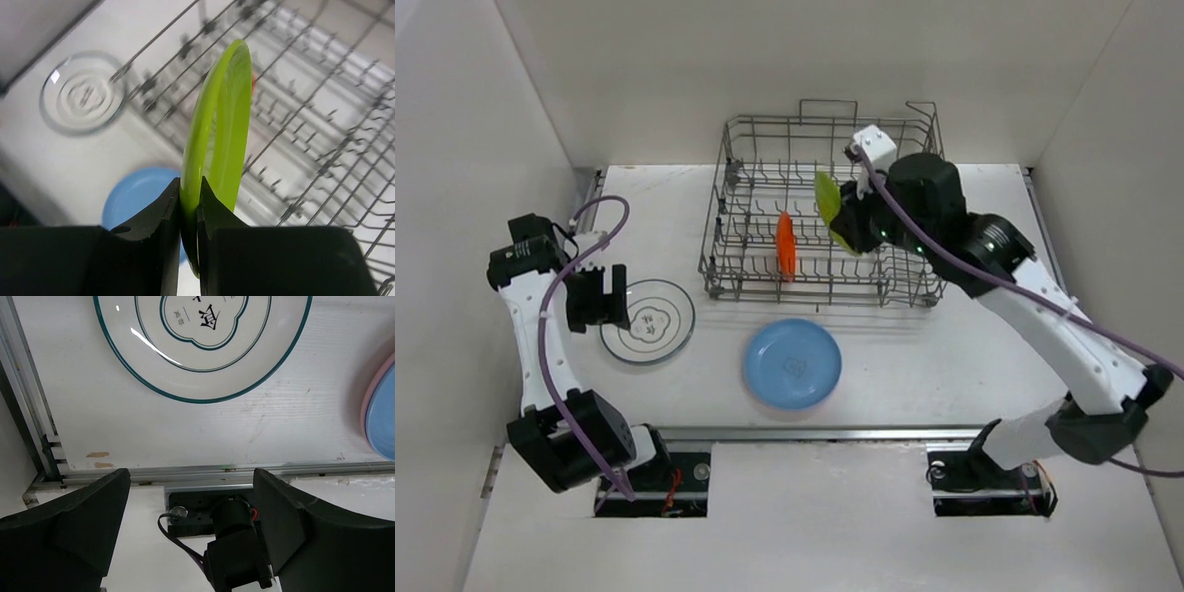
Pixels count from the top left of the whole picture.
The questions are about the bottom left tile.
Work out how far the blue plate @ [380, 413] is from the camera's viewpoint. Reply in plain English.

It's about 31.9 cm away.

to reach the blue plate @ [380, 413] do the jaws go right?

yes

